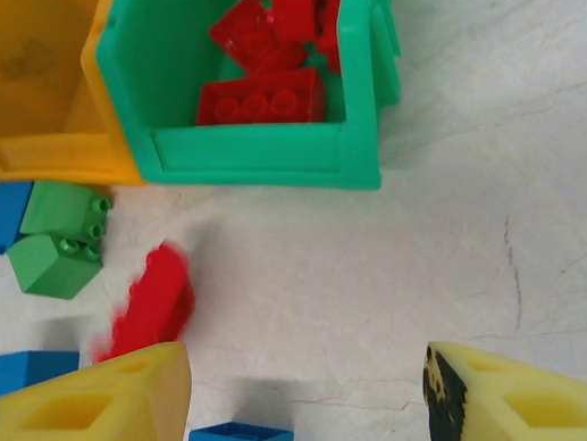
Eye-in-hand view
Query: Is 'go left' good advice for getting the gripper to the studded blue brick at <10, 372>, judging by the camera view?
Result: yes
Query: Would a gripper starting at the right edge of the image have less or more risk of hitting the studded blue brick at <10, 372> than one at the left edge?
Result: less
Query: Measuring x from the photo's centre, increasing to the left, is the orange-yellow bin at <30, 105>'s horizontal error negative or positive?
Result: positive
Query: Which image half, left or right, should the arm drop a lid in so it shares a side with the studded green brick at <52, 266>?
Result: left
